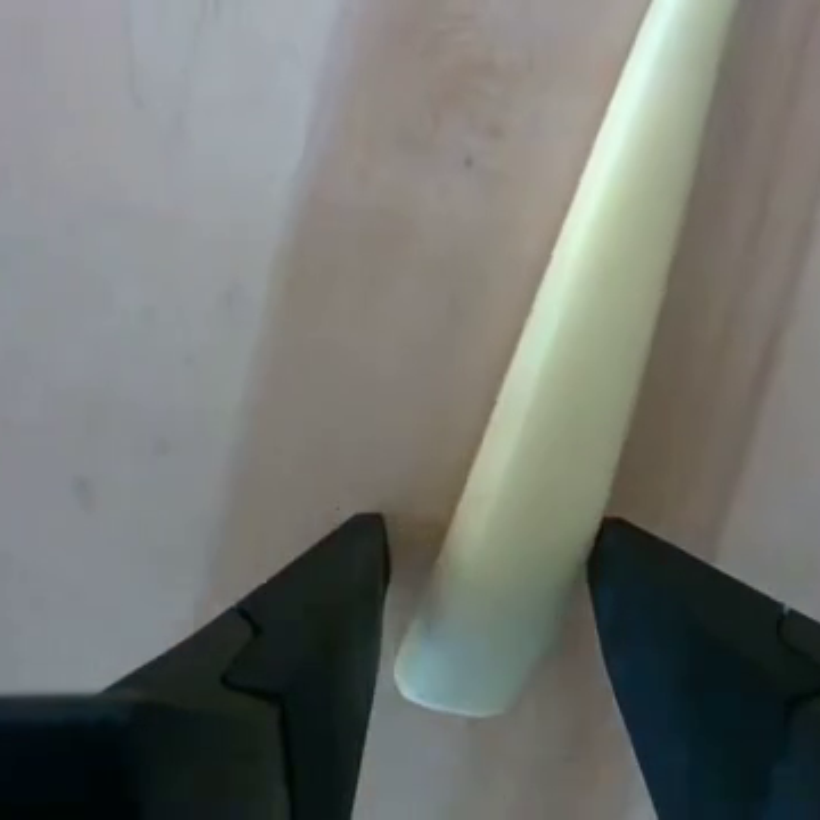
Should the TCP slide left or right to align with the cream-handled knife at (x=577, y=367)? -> right
